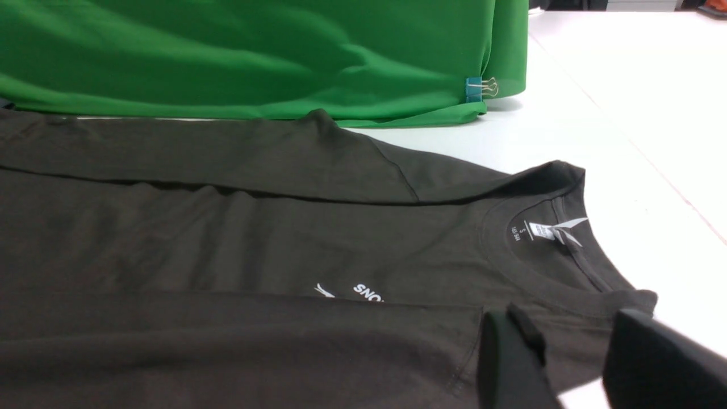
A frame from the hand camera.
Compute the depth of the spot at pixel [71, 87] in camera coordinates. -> 0.683 m
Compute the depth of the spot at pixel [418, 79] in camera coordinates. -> 0.656 m
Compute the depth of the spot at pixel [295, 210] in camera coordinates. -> 0.488 m
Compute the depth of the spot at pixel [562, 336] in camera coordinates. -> 0.363 m
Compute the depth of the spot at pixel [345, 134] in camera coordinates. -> 0.612 m
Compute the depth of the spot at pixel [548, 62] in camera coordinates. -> 0.886 m
